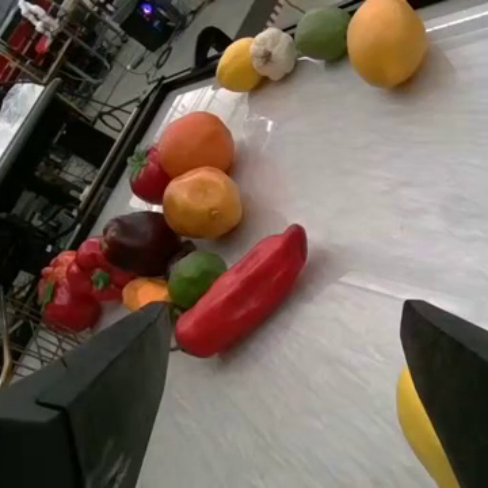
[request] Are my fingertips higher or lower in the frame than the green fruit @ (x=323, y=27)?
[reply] The fingertips are lower in the frame.
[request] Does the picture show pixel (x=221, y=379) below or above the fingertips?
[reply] In the picture, pixel (x=221, y=379) is below the fingertips.
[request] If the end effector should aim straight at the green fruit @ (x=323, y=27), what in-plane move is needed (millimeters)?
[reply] Depth aside, aligning with the green fruit @ (x=323, y=27) needs a move of 55 millimetres to the right and 102 millimetres up.
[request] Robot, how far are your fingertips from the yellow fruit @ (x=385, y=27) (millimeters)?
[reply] The separation between the fingertips and the yellow fruit @ (x=385, y=27) measures 257 millimetres.
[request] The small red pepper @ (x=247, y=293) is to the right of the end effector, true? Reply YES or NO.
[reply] NO.
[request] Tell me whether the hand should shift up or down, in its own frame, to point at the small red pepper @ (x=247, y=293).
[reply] To aim directly at the small red pepper @ (x=247, y=293), the end effector must shift, in its own frame, down.
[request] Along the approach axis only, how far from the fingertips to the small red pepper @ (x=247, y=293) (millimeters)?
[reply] Ignoring sideways offset, the small red pepper @ (x=247, y=293) is ahead of the fingertips along the tool axis by 177 millimetres.
